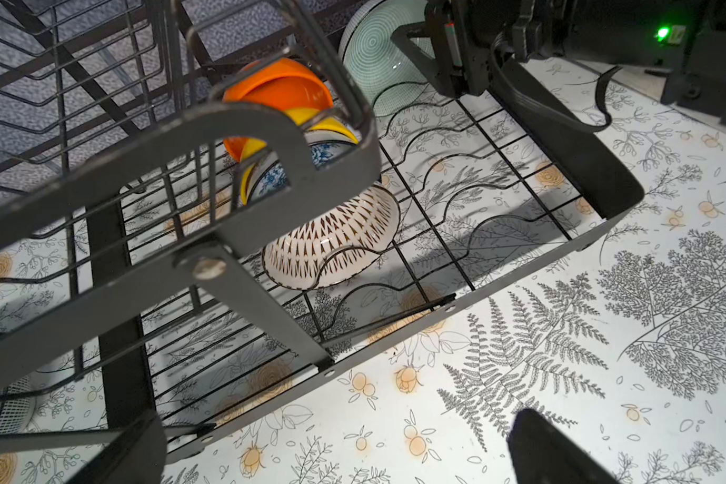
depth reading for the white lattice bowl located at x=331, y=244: 32.2 centimeters
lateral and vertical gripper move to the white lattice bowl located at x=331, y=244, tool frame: 0.2 centimeters to the left / 7.2 centimeters down
